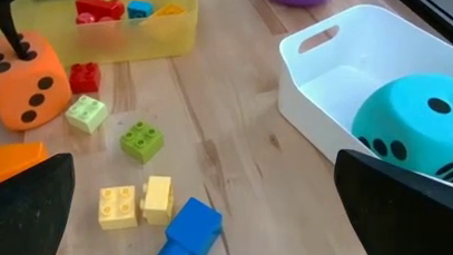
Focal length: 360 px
With respect to the die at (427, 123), the blue block at (195, 227) is positioned to the left in the frame.
The horizontal direction the die must move in the image to reach the green block at (143, 139) is left.
Vertical direction in the photo, the blue block at (195, 227) to the die: up.
Sliding the blue block at (195, 227) over to the green block at (143, 139) would move it in the image in this vertical direction: up.
